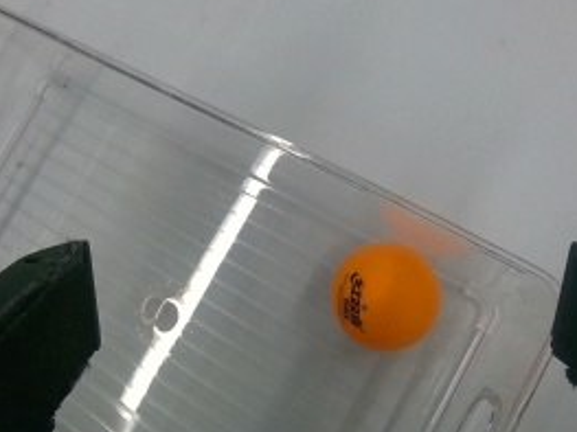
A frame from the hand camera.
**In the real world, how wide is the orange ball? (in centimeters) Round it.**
4 centimetres

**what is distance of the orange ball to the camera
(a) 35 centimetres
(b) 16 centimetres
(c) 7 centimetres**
b

